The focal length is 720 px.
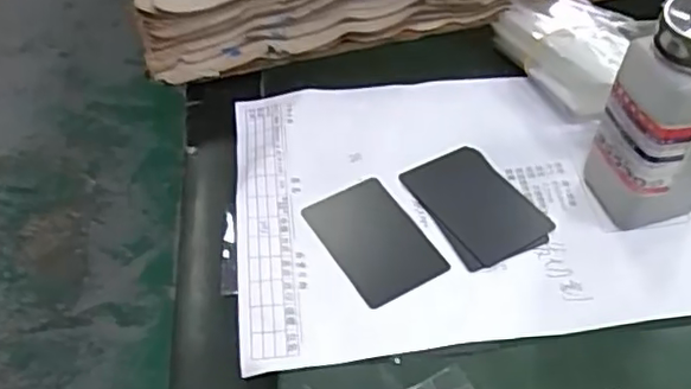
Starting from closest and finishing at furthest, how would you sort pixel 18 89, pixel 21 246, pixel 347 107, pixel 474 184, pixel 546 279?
pixel 546 279, pixel 474 184, pixel 347 107, pixel 21 246, pixel 18 89

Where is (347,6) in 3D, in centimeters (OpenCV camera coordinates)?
(0.2, -13.3, 52.1)

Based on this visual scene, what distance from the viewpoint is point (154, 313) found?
1.359 m

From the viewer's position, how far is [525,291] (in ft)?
1.281

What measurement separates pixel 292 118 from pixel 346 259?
0.118 metres

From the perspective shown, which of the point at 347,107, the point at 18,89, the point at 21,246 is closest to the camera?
the point at 347,107

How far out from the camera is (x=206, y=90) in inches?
20.77

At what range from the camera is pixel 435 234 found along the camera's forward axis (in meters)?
0.421

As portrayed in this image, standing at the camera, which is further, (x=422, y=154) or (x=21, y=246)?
(x=21, y=246)

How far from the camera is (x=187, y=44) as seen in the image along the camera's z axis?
0.503 metres

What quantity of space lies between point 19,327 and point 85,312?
0.403 ft

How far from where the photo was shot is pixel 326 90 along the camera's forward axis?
50.4 centimetres

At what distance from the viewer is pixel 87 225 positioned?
1504mm

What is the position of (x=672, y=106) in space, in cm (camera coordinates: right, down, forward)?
(16.2, -4.3, 35.2)

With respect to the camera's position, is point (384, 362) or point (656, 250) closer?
point (384, 362)

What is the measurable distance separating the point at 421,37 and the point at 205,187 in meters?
0.208

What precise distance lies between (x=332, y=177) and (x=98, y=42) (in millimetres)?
1640

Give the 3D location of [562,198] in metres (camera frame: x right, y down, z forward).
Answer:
(0.134, 0.003, 0.437)

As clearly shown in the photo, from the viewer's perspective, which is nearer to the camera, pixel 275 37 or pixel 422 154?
pixel 422 154

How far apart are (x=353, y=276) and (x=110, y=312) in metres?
1.064

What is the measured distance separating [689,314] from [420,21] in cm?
29.0

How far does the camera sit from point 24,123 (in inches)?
67.18

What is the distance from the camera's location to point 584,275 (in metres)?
0.396
